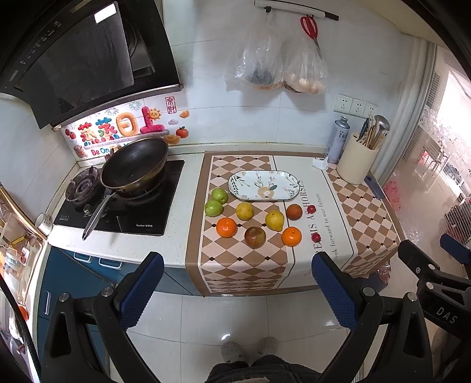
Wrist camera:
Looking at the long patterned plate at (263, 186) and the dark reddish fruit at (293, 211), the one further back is the long patterned plate.
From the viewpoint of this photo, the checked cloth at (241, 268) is 51.1 centimetres away.
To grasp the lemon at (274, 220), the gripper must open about 6.1 centimetres.
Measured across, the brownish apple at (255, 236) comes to 6.4 centimetres.
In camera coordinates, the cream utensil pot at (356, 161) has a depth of 63.7 centimetres.
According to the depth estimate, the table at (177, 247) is 53.6 centimetres from the camera.
